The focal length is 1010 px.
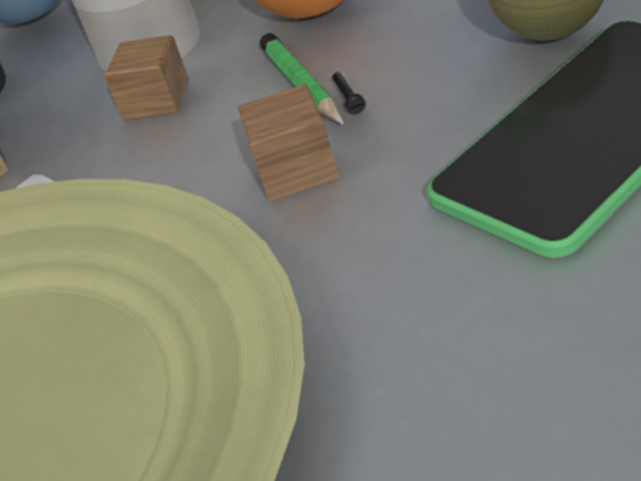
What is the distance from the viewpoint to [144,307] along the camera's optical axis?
15.62 inches

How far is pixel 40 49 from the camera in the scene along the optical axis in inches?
23.42

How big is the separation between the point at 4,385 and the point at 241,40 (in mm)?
245

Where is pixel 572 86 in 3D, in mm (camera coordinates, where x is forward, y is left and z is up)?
(437, -109, 67)

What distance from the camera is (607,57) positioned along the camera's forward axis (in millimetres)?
447

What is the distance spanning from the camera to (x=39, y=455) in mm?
354

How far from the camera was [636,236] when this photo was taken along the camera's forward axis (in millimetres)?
374

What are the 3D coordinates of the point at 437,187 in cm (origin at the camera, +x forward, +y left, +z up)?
(40.7, -4.7, 2.1)

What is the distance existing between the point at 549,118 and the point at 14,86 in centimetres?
30.8

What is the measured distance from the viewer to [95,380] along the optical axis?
0.375 metres

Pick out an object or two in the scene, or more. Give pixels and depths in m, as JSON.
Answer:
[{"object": "phone", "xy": [585, 137], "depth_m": 0.409}, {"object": "block", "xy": [148, 77], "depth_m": 0.493}, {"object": "pencil", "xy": [299, 75], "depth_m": 0.491}]

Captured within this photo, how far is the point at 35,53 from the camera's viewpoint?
593 millimetres

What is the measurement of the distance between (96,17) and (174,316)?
21.1 cm

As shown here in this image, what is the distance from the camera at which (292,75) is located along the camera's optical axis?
1.626 ft
